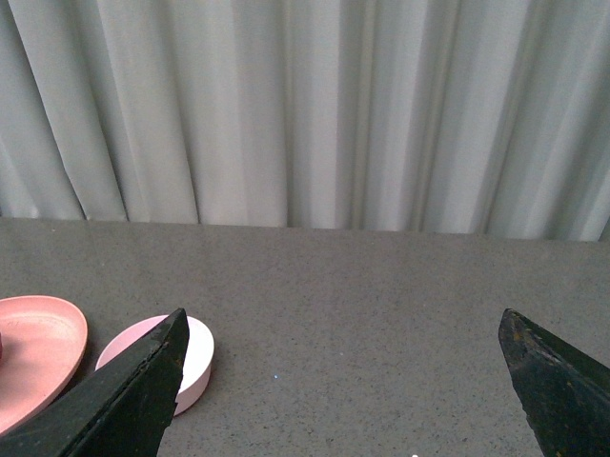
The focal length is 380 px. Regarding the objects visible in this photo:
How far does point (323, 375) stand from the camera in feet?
1.425

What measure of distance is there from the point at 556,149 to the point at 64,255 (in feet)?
2.811

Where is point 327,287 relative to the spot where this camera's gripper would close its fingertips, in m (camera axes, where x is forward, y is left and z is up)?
(0.475, -0.025, -0.059)

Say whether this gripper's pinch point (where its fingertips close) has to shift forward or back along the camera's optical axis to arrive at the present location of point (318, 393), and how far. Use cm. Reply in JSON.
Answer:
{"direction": "forward", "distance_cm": 31.4}

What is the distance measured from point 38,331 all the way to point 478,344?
0.567 m

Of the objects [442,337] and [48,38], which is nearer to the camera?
[442,337]

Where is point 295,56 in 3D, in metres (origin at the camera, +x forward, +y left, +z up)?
(0.599, 0.015, 0.280)

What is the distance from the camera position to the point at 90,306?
544 millimetres

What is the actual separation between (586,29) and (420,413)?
58.2 centimetres

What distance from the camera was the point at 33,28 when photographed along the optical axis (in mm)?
556

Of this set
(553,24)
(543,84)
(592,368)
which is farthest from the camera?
(543,84)

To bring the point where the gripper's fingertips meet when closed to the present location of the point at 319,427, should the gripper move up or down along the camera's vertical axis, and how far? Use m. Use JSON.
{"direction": "down", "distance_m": 0.174}

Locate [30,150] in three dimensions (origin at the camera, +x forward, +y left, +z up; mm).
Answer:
(677, 494, 148)

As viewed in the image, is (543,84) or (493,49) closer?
(493,49)

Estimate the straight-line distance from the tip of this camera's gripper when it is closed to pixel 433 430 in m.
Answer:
0.349

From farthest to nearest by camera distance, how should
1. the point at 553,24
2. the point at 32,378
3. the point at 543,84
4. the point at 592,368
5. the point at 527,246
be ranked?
the point at 527,246 > the point at 543,84 > the point at 553,24 > the point at 32,378 > the point at 592,368

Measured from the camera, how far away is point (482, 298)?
55.2 centimetres

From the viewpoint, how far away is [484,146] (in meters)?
0.640

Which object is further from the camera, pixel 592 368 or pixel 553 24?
pixel 553 24

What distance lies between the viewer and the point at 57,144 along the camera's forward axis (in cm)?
66.1

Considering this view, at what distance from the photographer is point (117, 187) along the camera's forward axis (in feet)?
2.411

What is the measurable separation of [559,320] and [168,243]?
2.056 feet

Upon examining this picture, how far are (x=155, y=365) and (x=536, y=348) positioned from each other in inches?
3.32

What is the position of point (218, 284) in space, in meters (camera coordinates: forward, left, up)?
(0.583, 0.133, -0.079)

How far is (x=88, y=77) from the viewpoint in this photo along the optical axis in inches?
24.60

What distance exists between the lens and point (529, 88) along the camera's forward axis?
620 mm

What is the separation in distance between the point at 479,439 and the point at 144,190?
644 millimetres
